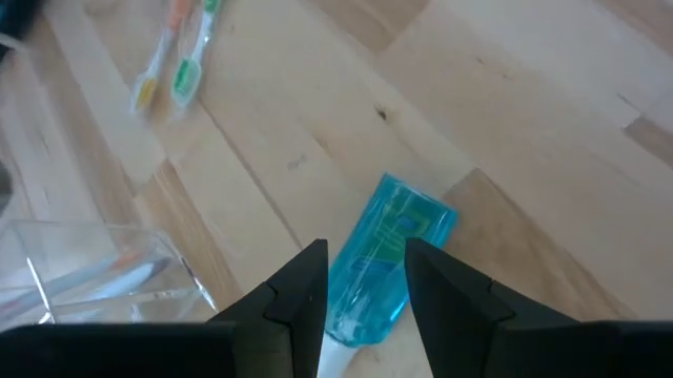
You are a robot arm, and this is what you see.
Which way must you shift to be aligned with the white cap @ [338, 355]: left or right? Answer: left
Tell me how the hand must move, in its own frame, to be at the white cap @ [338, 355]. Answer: 10 mm to the left / 60 mm down / 16 mm forward
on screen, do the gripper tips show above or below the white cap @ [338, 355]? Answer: above
